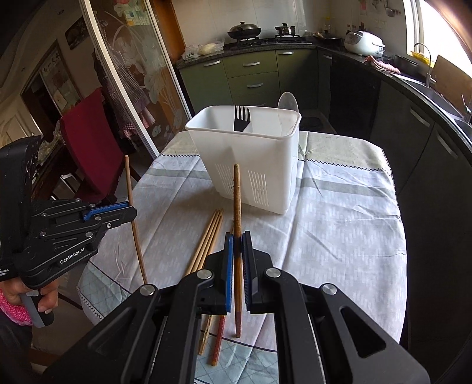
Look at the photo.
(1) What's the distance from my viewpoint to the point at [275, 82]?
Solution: about 1433 mm
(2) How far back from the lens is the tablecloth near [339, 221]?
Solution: about 264 mm
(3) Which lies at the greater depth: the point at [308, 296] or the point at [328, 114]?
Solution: the point at [328, 114]
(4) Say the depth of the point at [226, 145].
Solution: about 216 mm
